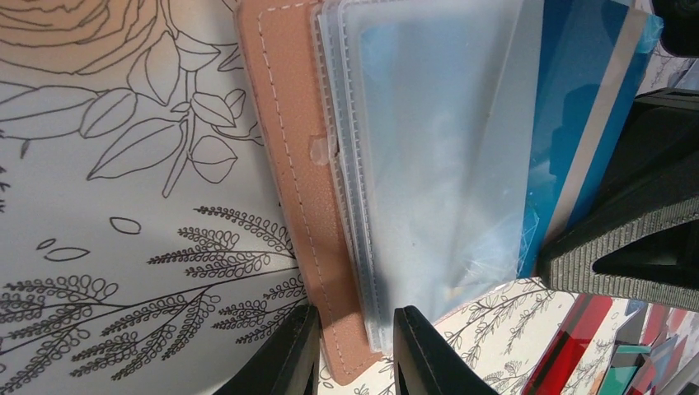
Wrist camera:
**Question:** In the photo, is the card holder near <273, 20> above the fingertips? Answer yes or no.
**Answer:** yes

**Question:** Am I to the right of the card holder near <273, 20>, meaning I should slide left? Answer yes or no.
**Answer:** yes

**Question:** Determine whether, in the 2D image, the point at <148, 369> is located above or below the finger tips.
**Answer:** below

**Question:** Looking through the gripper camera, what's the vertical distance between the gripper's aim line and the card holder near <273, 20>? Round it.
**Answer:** up 7 cm

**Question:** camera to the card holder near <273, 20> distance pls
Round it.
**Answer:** 7 cm

